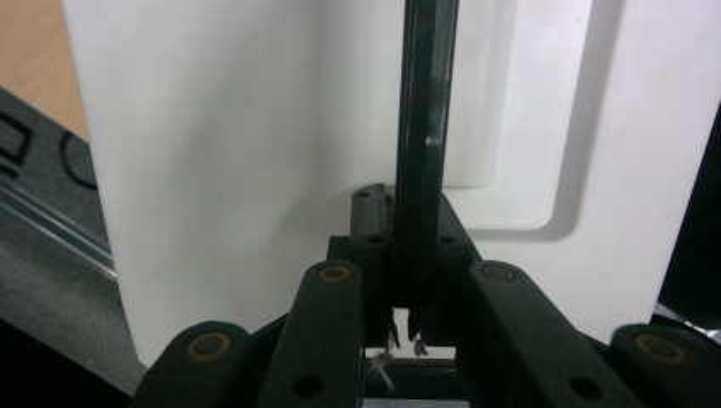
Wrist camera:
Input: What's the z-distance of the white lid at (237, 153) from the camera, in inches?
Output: 6.4 in
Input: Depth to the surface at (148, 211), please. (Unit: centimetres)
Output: 17.0 cm
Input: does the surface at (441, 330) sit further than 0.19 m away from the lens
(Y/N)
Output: N
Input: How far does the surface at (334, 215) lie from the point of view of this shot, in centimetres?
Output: 16.8 cm
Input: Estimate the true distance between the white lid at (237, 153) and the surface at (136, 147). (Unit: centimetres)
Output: 4.5 cm
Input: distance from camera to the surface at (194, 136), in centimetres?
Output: 16.0 cm
